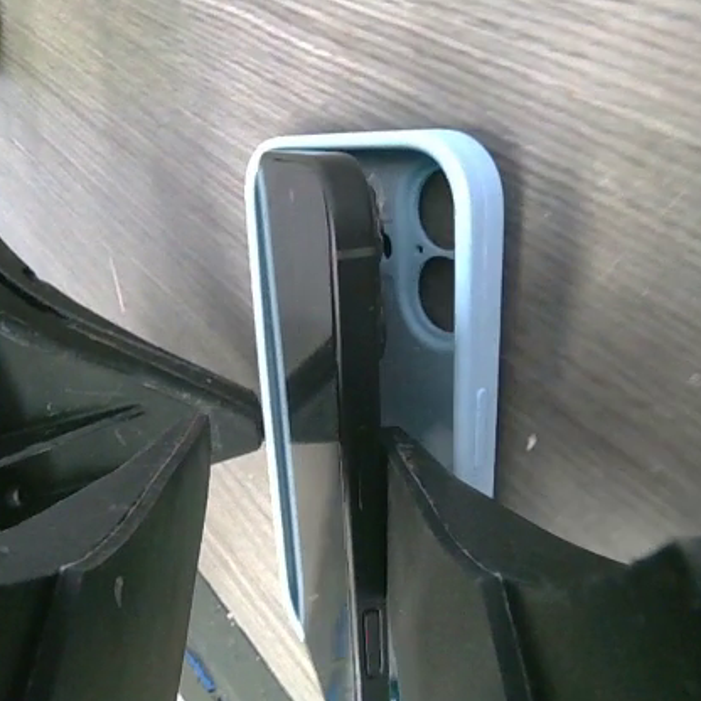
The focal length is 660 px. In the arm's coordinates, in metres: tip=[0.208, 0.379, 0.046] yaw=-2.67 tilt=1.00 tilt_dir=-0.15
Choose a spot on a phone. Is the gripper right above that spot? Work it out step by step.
Phone: pixel (315, 235)
Going straight down, the gripper lands at: (306, 433)
Gap right in the picture: about 0.008 m
Gap up in the picture: about 0.047 m
Picture right, in the arm's axes = (cos(yaw), sin(yaw)) = (cos(-2.67), sin(-2.67)) = (-0.891, -0.454)
Picture up, in the arm's axes = (-sin(yaw), cos(yaw)) = (0.454, -0.891)
Move = gap right * picture right + gap up * picture up = 0.008 * (-0.891, -0.454) + 0.047 * (0.454, -0.891) = (0.014, -0.046) m
Target = tip + move = (0.208, 0.379) + (0.014, -0.046) = (0.222, 0.333) m
Distance to move = sqrt(0.014^2 + (-0.046)^2) = 0.048 m
Lined up (within 0.02 m)? 0.048 >= 0.02, so no
